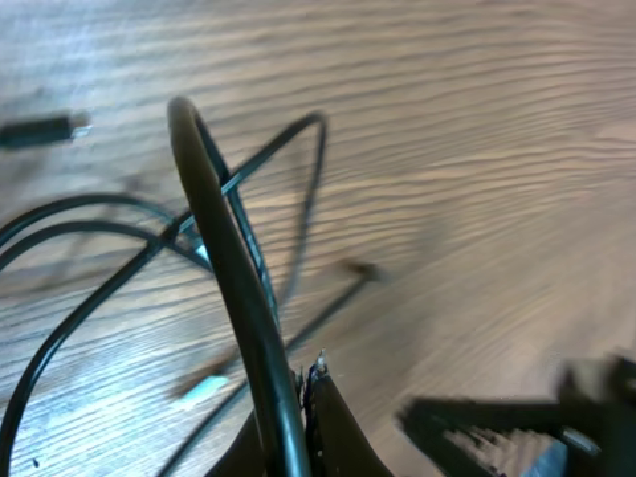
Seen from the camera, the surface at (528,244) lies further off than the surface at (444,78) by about thirteen centimetres.
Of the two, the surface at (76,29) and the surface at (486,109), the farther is the surface at (486,109).
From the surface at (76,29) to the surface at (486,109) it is thirty centimetres.
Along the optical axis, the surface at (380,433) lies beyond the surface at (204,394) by eleven centimetres.
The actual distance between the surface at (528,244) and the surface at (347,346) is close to twenty-four centimetres.
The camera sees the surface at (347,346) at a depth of thirty-one centimetres.
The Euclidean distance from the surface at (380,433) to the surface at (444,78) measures twenty-nine centimetres.
